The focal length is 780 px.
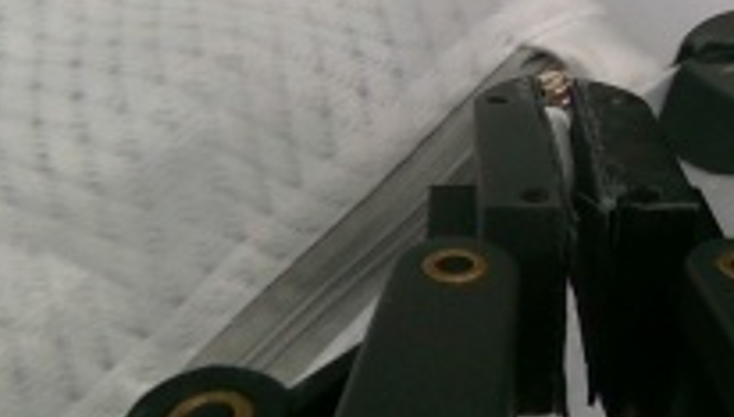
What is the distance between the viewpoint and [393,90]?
0.162 meters

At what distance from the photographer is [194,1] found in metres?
0.157

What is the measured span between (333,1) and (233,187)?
0.054 m

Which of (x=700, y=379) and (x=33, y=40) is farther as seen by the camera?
(x=33, y=40)

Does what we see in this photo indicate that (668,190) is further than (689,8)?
No

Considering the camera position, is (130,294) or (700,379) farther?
(130,294)

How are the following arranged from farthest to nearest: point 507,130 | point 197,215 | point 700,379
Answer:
point 197,215, point 507,130, point 700,379

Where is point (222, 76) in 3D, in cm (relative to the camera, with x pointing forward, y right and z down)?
(15.1, -2.7, -2.5)

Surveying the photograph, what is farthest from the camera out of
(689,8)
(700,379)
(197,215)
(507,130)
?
(689,8)

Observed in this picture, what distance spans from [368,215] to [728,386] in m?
0.089

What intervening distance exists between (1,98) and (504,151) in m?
0.089

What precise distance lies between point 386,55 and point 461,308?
106 millimetres

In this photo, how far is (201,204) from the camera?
13.6 centimetres

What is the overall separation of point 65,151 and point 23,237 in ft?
0.052

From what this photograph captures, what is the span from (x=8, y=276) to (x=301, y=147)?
0.050 metres

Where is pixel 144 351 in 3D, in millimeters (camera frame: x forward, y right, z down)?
(112, -30, 19)

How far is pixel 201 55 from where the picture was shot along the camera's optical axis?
15.2cm

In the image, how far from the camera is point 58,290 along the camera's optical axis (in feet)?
0.419

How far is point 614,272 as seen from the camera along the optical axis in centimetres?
7.8

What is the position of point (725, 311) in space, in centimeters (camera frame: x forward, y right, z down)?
(6.3, 3.1, 0.9)

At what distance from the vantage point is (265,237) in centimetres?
13.1

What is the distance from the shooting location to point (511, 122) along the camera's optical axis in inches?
3.89

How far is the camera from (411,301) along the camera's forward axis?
7.0 cm
